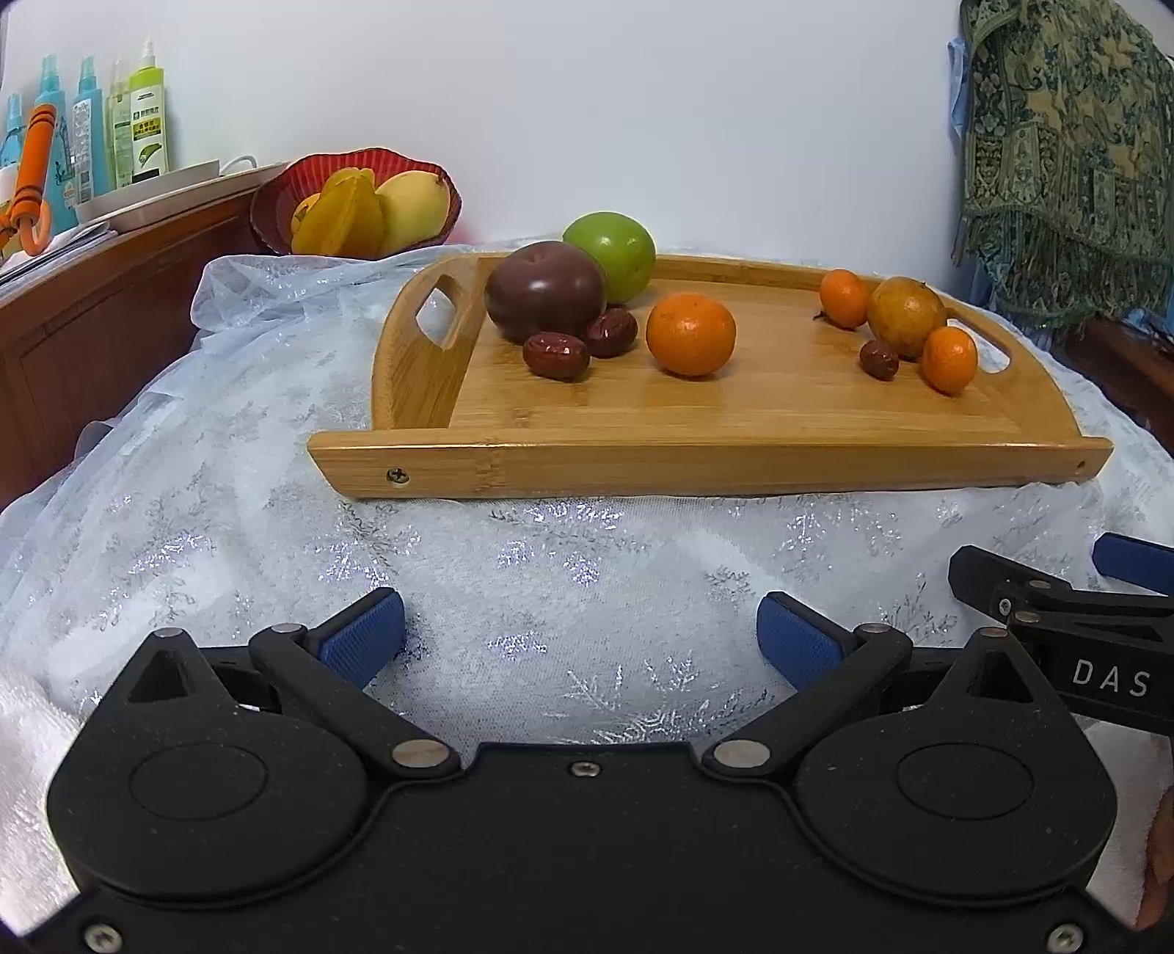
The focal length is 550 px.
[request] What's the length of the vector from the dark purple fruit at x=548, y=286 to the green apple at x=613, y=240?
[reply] About 69 millimetres.
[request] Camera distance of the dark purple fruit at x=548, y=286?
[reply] About 261 millimetres.
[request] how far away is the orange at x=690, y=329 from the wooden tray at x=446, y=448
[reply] About 125 millimetres.
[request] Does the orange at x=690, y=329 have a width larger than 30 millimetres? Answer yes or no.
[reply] Yes.
